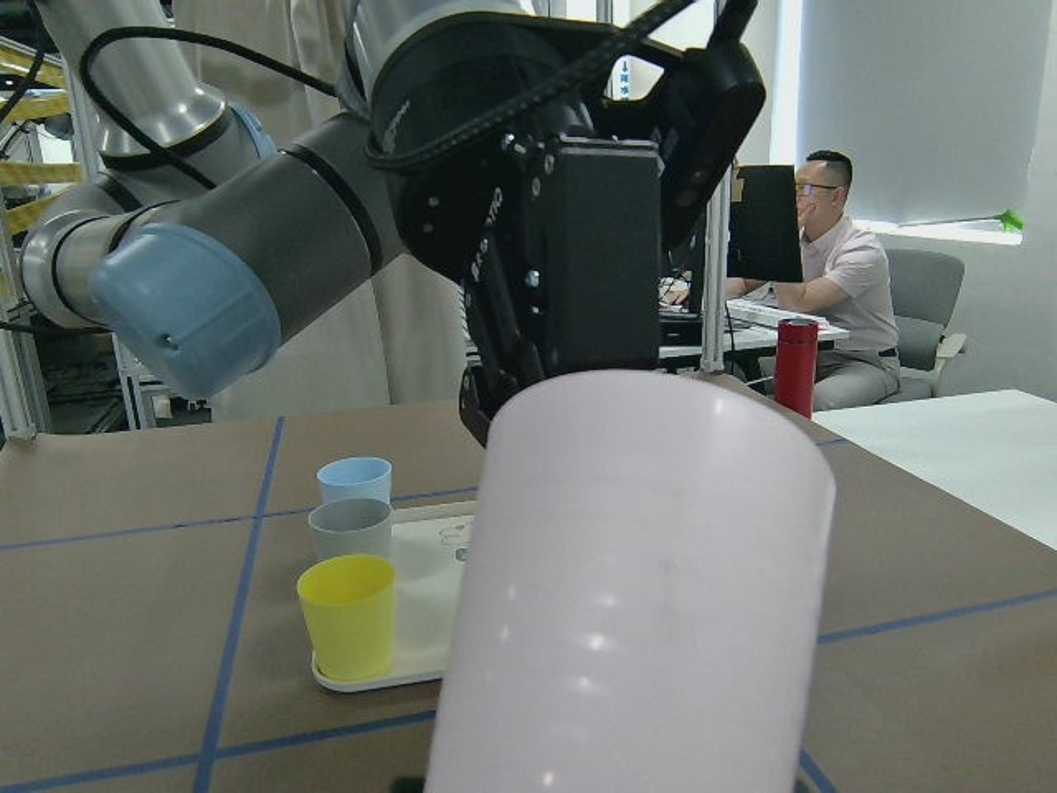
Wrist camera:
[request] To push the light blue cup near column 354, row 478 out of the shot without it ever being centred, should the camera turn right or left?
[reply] right
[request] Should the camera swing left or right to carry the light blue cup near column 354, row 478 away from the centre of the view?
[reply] right
